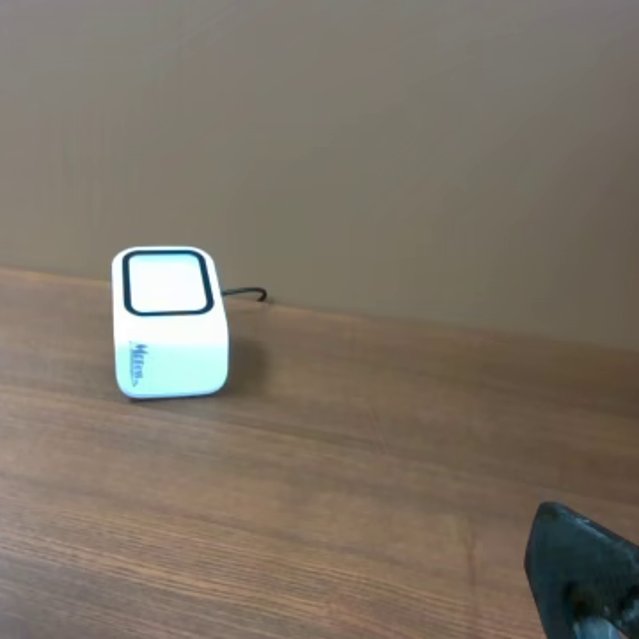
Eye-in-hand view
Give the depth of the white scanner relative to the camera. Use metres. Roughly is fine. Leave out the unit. 0.45
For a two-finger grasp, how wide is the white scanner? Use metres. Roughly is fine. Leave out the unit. 0.09
